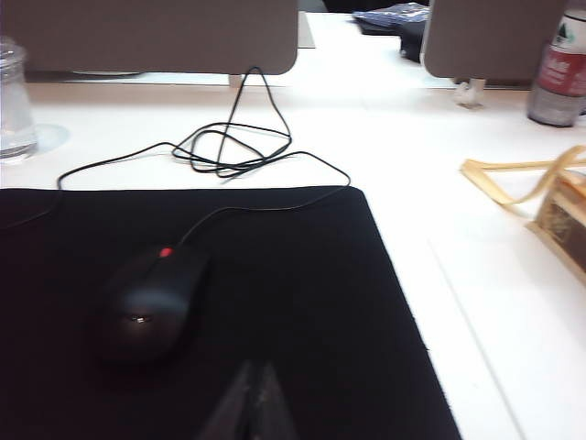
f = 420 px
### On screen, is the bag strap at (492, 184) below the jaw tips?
no

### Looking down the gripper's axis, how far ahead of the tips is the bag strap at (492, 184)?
13.0 inches

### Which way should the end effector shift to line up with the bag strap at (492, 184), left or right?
right

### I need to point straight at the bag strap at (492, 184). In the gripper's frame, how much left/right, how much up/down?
8.0 inches right / 4.5 inches down

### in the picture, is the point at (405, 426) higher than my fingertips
no

